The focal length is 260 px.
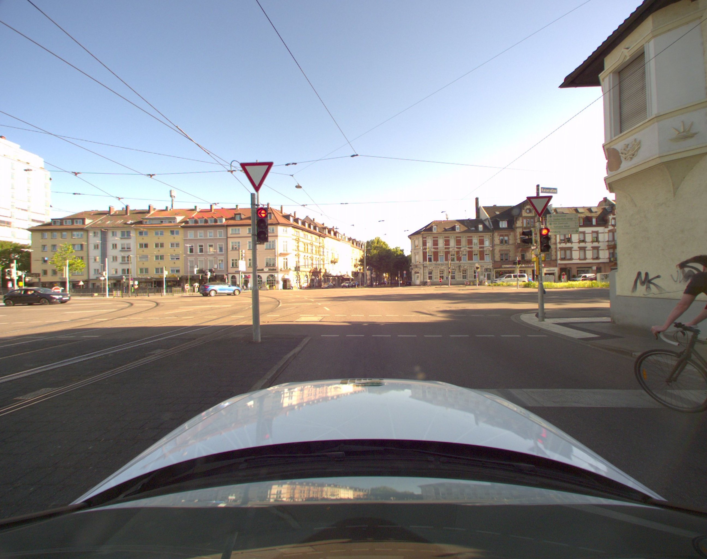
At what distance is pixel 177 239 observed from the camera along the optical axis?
2302 inches

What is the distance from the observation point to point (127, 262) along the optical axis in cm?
5854

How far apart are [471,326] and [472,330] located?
62 cm

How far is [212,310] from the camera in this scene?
13.7m

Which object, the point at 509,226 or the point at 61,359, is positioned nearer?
the point at 61,359

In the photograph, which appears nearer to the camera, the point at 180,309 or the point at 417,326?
the point at 417,326

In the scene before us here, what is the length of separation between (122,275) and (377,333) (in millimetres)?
73635

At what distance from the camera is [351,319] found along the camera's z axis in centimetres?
969

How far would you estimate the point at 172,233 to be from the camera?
199ft

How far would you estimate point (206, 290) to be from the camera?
27.1 metres

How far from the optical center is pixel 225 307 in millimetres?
15319

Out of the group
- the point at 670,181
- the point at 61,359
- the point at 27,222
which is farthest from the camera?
the point at 27,222

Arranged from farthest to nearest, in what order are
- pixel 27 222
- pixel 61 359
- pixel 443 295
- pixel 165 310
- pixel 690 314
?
pixel 27 222 → pixel 443 295 → pixel 165 310 → pixel 61 359 → pixel 690 314

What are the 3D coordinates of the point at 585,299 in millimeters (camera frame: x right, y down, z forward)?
(14188, 1291, 16508)

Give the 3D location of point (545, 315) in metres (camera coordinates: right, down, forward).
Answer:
(7.06, 1.39, 9.99)

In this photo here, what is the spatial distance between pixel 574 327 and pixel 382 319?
5.75 metres

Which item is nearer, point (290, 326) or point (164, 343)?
point (164, 343)

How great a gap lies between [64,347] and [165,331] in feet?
6.77

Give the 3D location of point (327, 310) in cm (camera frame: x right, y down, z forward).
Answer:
(-145, 150, 1241)

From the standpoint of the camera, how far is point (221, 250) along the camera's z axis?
58.8 m

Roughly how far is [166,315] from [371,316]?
911cm

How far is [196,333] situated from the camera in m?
7.43

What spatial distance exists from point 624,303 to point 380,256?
61871mm
